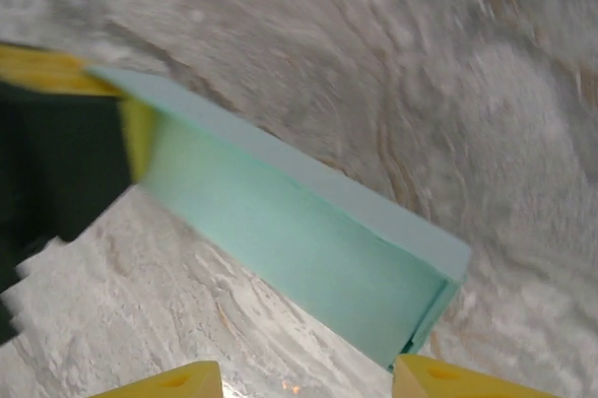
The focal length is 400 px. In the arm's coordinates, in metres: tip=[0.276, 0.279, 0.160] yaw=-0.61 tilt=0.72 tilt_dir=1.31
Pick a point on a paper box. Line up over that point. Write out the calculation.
Paper box: at (311, 236)
Going straight down, the gripper lands at: (378, 339)
Offset right in the picture ~ -0.007 m
Offset up in the picture ~ 0.040 m
Picture right, in the arm's axes = (cos(yaw), sin(yaw)) = (cos(-0.61), sin(-0.61)) = (0.820, -0.573)
Picture up, in the arm's axes = (-sin(yaw), cos(yaw)) = (0.573, 0.820)
Move = offset right * picture right + offset up * picture up = -0.007 * (0.820, -0.573) + 0.040 * (0.573, 0.820) = (0.017, 0.037) m
New position = tip + move = (0.276, 0.279) + (0.017, 0.037) = (0.293, 0.316) m
Distance to move = sqrt(0.017**2 + 0.037**2) = 0.041 m
Lined up already (within 0.02 m)? 0.041 >= 0.02, so no
